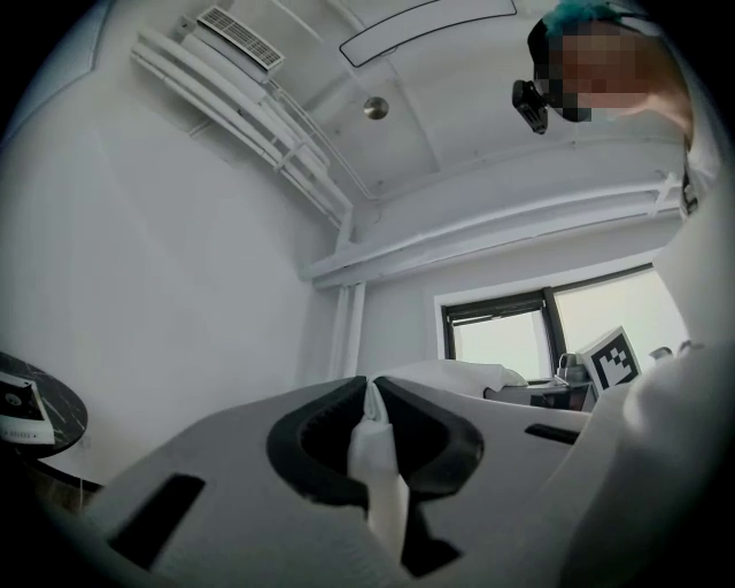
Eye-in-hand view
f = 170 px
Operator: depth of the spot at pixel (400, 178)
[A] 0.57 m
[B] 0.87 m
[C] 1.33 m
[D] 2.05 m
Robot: [D] 2.05 m
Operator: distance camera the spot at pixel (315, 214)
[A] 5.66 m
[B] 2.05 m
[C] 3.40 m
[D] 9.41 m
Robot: [B] 2.05 m
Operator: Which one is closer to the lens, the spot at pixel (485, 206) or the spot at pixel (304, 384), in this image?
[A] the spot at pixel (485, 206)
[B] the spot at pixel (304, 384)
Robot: [A] the spot at pixel (485, 206)
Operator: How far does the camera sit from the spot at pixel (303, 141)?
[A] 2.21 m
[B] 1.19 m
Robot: [B] 1.19 m
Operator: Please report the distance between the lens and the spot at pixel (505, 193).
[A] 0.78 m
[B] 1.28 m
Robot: [B] 1.28 m
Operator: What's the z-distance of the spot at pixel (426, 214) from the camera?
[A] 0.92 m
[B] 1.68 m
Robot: [B] 1.68 m
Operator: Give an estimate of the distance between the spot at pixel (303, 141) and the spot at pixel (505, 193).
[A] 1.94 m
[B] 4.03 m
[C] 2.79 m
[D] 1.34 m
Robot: [A] 1.94 m
